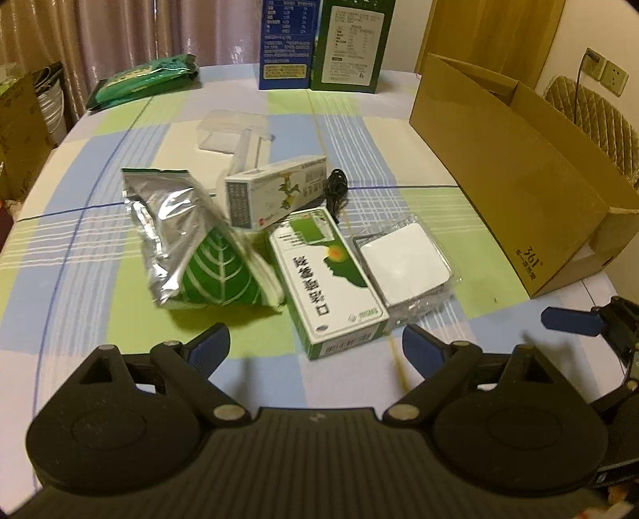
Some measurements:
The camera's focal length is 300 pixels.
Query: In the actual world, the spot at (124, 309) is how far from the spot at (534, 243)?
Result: Straight line: 37.1 centimeters.
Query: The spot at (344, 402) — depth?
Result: 17.8 centimeters from the camera.
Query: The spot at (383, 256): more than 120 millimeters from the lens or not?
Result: yep
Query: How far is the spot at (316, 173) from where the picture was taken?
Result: The camera is 27.0 centimeters from the spot at (316, 173).
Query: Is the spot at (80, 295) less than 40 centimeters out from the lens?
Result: yep
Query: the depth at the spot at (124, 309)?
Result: It's 19.7 centimeters away.
